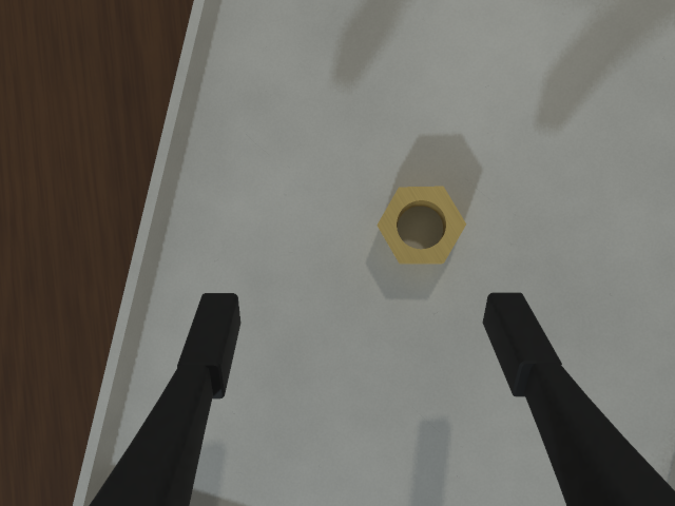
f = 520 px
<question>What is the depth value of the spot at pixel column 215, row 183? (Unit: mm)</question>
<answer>Approximately 196 millimeters</answer>
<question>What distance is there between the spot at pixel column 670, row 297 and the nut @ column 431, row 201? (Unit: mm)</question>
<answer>Approximately 87 millimeters</answer>
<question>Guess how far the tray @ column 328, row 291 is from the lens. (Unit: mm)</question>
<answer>Approximately 189 millimeters</answer>
